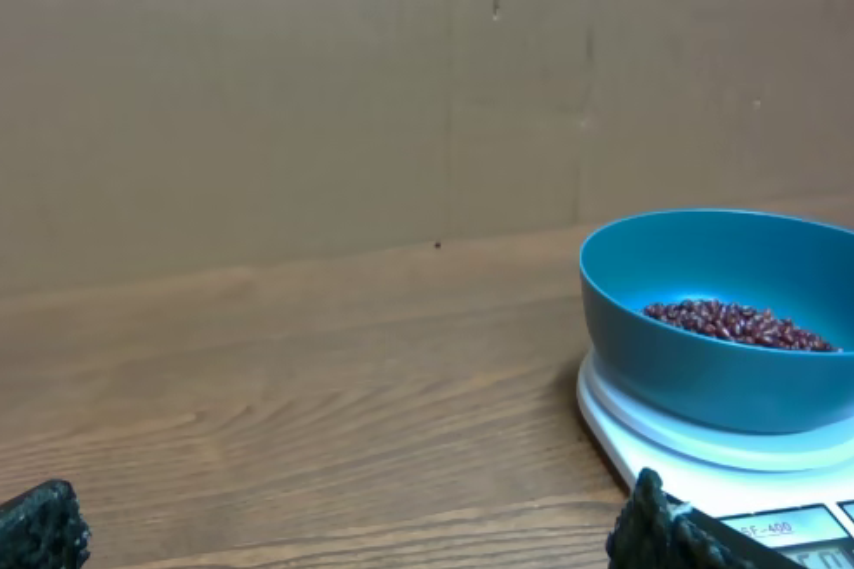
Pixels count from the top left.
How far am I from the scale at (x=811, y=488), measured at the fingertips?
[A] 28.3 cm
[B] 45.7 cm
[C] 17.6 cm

A

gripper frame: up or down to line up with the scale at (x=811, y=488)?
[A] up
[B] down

B

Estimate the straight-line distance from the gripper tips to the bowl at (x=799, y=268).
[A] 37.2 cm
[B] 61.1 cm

A

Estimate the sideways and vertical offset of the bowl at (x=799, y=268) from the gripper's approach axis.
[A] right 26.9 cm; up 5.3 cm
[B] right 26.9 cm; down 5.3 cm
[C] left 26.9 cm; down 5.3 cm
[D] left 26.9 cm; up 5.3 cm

B

